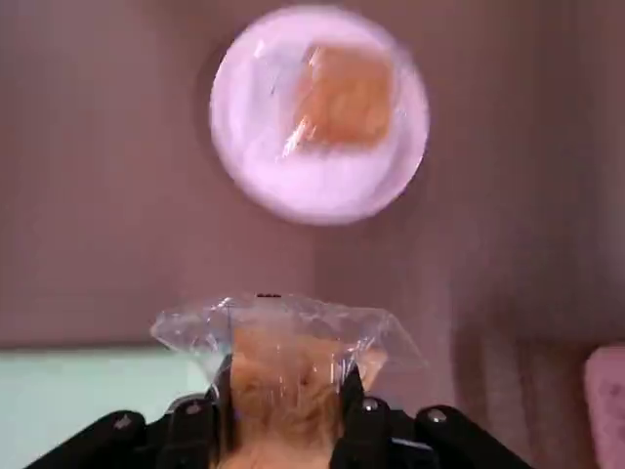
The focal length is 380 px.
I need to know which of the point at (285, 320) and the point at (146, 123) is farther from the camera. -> The point at (146, 123)
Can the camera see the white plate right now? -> Yes
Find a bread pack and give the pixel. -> (282, 365)
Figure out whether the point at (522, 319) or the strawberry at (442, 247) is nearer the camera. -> Not found
